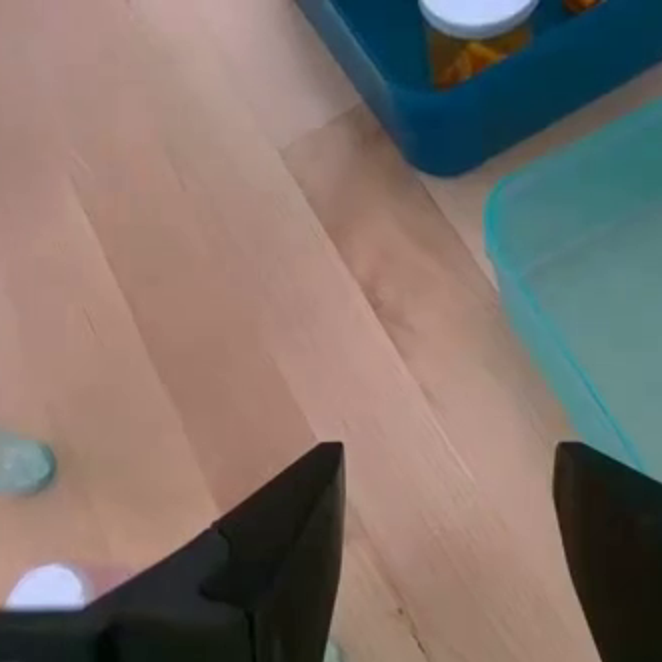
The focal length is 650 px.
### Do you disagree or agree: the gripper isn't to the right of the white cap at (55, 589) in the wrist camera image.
Disagree.

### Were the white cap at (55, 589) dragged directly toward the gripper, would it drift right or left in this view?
Right.

